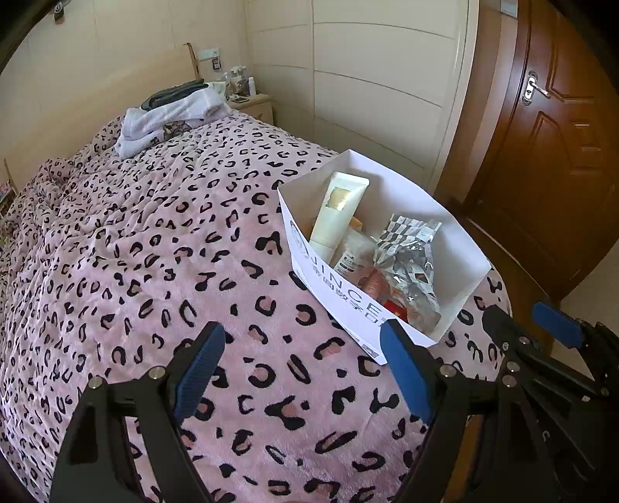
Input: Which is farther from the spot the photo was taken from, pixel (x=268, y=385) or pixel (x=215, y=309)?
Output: pixel (x=215, y=309)
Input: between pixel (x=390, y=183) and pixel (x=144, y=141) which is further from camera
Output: pixel (x=144, y=141)
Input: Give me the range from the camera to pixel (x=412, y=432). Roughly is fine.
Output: 21 cm
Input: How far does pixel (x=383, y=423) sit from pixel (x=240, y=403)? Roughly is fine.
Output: 18 cm
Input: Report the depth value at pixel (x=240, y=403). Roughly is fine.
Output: 25 cm
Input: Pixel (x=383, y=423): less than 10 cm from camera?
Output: nope
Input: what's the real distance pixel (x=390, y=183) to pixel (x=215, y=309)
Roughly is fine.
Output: 28 cm
